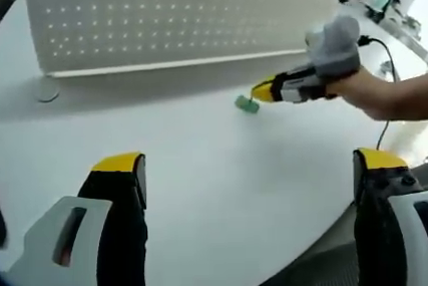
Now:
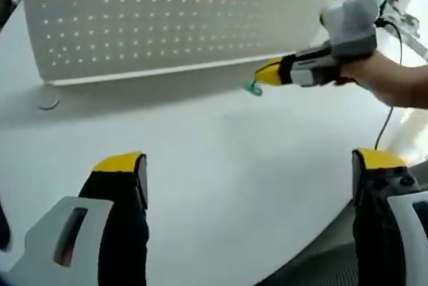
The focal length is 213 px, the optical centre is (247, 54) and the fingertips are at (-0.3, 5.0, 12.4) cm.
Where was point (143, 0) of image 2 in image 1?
out of view
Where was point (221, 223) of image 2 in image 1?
[222, 222]
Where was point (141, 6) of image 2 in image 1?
out of view
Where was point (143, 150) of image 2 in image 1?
[142, 149]
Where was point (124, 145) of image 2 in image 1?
[125, 141]
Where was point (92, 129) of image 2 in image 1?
[92, 124]
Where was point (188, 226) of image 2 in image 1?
[189, 225]
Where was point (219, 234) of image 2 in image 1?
[220, 233]
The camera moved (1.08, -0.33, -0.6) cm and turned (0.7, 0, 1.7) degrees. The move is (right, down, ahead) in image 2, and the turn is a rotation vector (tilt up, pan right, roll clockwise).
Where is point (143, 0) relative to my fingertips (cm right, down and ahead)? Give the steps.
Match in image 1: out of view, so can't triangulate
Depth by eye ≈ 29.5 cm
Right of the camera ≈ -16.0 cm
Down from the camera ≈ -8.3 cm
Offset = (right, down, depth) − fingertips = (-16.0, -8.3, 29.5) − (-0.3, 5.0, 12.4) = (-15.7, -13.3, 17.1) cm
Would closing now pinch that exact spot? no
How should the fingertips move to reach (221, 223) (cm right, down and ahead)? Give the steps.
Match in image 1: (222, 222)
Lens distortion: too large to triangulate
Depth by eye ≈ 20.3 cm
Right of the camera ≈ -3.3 cm
Down from the camera ≈ 21.0 cm
Offset = (right, down, depth) − fingertips = (-3.3, 21.0, 20.3) − (-0.3, 5.0, 12.4) = (-3.0, 16.0, 7.9) cm
Would closing now pinch that exact spot? no
